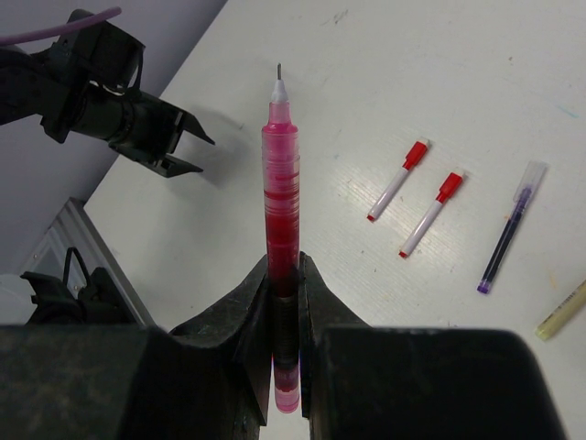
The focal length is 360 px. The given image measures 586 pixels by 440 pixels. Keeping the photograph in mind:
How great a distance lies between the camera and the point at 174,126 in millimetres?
467

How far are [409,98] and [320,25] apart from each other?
0.200 metres

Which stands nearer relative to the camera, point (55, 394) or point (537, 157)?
point (55, 394)

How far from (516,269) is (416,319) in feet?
0.356

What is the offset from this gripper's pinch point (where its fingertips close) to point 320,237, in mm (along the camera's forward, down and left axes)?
(298, 6, -30)

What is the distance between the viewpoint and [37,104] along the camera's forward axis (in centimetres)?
33.5

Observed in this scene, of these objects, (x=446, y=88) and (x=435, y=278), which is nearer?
(x=435, y=278)

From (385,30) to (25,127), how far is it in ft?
1.945

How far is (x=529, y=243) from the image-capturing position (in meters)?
0.344

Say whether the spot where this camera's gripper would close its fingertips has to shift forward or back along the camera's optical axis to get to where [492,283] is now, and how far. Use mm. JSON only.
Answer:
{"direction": "forward", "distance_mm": 201}

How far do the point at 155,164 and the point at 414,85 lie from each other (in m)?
0.346

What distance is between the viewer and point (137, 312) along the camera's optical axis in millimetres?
549

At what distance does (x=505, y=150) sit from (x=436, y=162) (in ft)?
0.229

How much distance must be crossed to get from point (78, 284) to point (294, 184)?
675 mm

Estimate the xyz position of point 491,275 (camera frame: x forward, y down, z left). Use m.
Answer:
(0.347, 0.056, -0.186)

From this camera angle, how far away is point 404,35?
18.28 inches

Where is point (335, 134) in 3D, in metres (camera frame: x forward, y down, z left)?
(0.475, -0.110, -0.047)

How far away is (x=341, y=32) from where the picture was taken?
0.513 metres

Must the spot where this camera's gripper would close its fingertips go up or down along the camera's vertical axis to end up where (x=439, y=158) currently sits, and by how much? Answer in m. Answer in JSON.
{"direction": "up", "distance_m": 0.086}

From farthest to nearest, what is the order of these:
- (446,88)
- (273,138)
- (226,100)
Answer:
(226,100) > (446,88) > (273,138)

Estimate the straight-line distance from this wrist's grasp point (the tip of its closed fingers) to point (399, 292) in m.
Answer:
0.271

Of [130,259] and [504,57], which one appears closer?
[504,57]

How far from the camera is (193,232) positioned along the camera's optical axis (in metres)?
0.546

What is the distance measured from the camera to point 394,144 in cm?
43.3

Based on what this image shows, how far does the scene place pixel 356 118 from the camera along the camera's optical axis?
466 mm

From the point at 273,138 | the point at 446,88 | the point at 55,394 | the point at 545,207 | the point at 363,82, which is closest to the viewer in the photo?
the point at 55,394

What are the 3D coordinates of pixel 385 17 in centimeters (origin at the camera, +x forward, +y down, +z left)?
(48.4, -27.1, -11.7)
